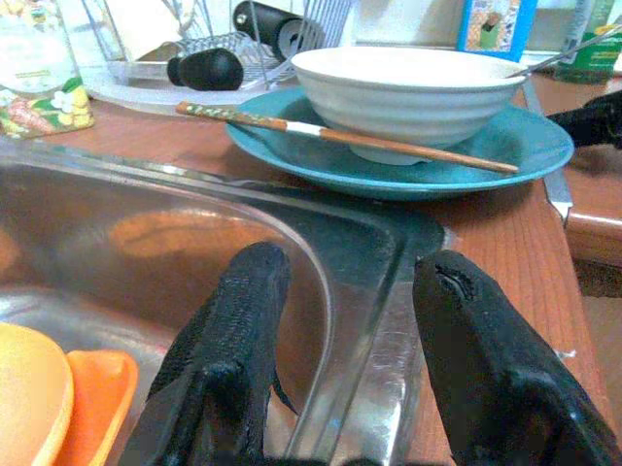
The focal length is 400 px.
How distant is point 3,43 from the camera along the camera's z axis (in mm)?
322

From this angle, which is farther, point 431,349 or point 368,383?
point 368,383

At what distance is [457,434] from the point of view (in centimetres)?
7.4

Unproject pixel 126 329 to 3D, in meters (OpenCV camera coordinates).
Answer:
(-0.165, 0.083, 0.345)

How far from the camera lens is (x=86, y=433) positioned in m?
0.23

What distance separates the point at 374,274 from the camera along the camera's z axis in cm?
18.6

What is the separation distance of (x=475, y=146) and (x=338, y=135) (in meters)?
0.11

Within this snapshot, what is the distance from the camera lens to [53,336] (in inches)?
13.35

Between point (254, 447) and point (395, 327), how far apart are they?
3.87 inches

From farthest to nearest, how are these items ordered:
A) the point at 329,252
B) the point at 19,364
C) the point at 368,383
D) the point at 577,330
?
the point at 19,364 → the point at 329,252 → the point at 577,330 → the point at 368,383

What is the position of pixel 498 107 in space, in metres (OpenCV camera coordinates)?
(0.111, -0.078, 0.237)

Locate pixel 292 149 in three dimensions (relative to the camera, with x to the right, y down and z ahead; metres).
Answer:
(-0.016, -0.062, 0.285)

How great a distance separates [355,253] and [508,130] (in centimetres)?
17.8

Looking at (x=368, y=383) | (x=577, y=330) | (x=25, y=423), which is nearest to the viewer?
(x=368, y=383)

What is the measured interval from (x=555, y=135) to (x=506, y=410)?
252 mm

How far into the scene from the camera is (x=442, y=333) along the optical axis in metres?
0.08

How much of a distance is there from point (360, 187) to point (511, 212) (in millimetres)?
106

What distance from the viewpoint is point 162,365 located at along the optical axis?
0.07 metres

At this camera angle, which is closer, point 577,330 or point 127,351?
point 577,330

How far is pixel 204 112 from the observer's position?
0.27 meters

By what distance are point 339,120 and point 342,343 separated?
150 millimetres

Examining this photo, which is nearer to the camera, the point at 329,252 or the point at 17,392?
the point at 329,252

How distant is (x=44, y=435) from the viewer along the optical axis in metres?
0.23
